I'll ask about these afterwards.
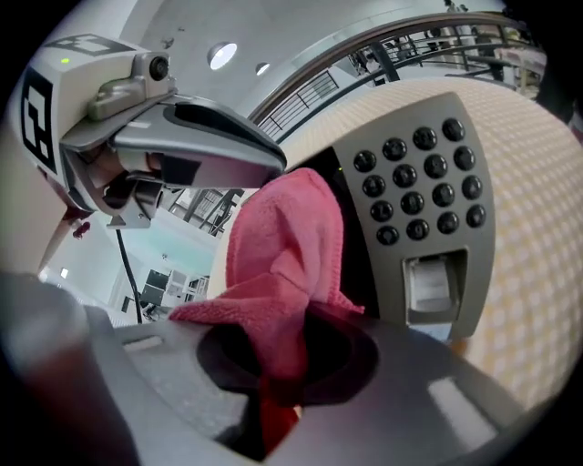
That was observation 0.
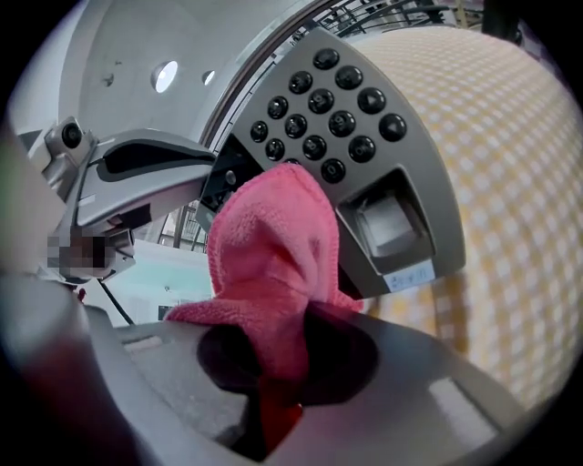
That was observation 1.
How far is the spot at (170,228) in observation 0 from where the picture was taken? 1.29 m
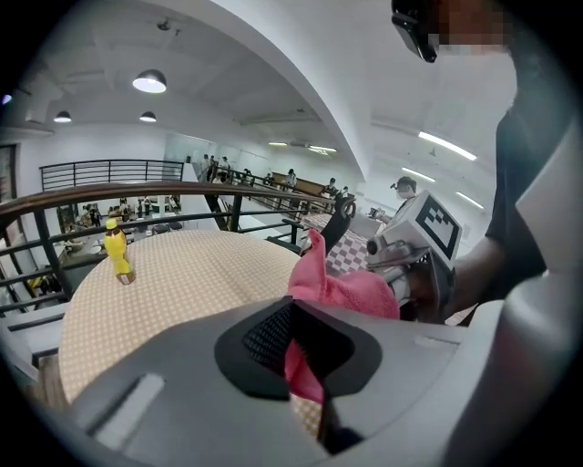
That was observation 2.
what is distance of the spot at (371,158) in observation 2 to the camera 5.45 m
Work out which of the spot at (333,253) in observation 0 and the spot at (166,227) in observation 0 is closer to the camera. The spot at (333,253) in observation 0
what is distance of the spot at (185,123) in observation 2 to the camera 3.96 m
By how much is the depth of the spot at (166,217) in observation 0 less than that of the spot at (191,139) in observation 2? 3.58 m
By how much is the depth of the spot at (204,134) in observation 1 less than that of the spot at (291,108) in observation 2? 3.10 m
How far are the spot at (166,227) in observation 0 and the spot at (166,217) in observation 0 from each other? 0.13 m
